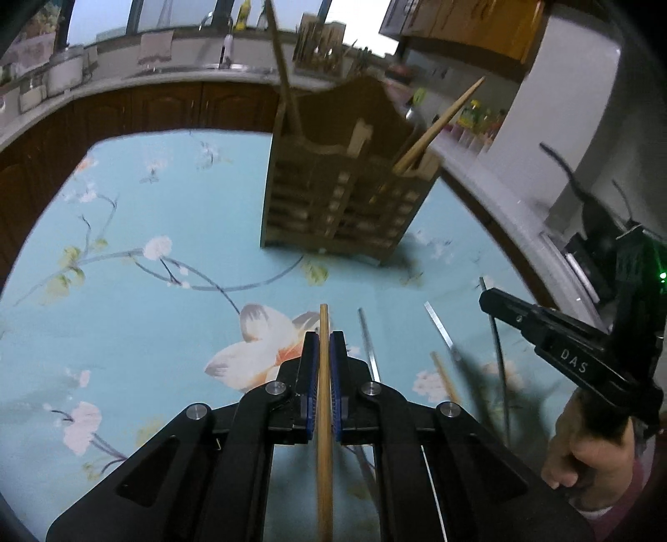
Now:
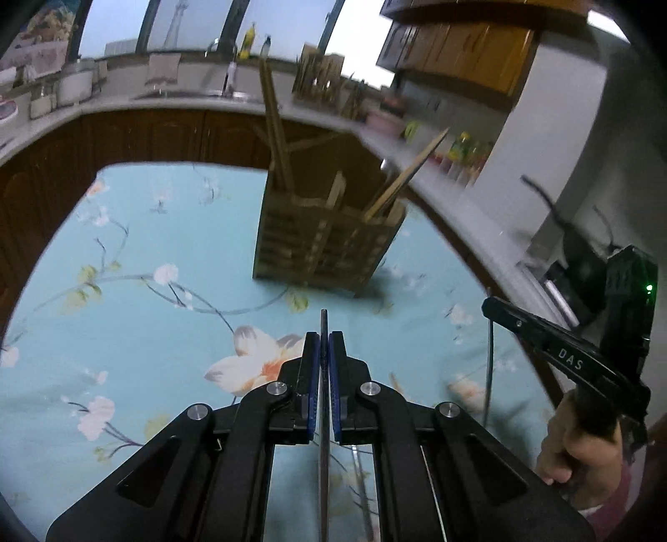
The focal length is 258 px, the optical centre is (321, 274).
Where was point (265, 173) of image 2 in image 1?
[270, 135]
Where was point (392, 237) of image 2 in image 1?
[425, 193]
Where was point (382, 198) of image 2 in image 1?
[413, 149]
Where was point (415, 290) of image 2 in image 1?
[443, 258]
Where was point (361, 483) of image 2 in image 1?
hidden
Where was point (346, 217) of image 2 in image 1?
[374, 167]
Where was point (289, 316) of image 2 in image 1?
[307, 290]
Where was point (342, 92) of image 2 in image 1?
[345, 60]
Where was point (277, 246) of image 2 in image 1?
[289, 206]
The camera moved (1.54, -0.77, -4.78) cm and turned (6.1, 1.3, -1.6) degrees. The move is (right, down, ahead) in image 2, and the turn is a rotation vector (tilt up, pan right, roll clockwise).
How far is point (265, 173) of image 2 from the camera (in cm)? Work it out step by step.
Match in image 1: (270, 135)
Lens distortion: too large to triangulate
Depth: about 53.2 cm
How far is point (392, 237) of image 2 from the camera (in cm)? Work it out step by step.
Match in image 1: (425, 193)
Lens distortion: too large to triangulate
Depth: about 27.1 cm
